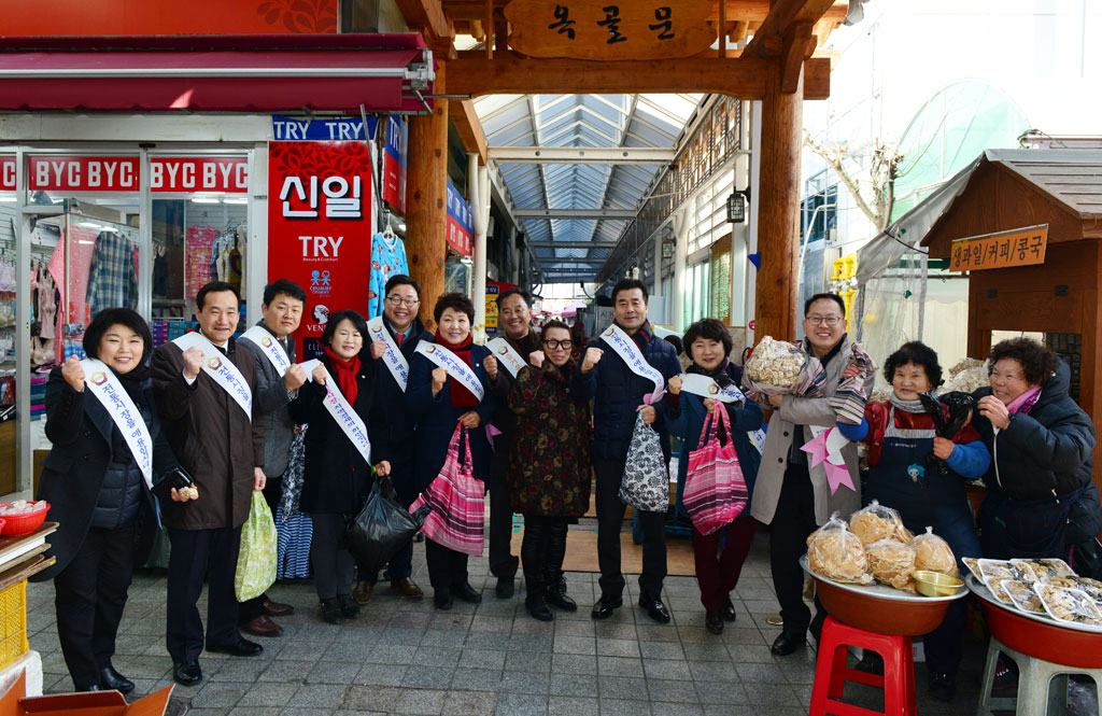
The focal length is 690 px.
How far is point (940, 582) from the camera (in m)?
2.832
